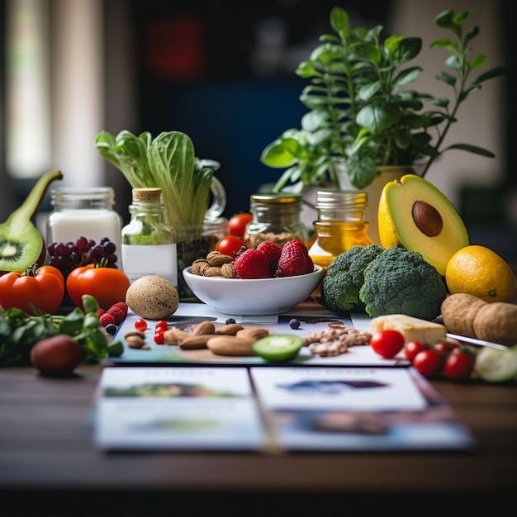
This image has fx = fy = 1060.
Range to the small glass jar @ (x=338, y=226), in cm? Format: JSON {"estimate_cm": 114.6}
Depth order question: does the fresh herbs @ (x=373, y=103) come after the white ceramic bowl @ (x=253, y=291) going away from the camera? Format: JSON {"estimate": true}
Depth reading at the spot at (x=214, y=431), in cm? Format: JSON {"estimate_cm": 79.0}
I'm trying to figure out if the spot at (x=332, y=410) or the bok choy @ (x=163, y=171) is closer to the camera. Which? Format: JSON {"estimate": "spot at (x=332, y=410)"}
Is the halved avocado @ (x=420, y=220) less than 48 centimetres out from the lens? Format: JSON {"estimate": false}
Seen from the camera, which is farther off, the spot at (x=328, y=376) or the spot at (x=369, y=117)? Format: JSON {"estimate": "spot at (x=369, y=117)"}
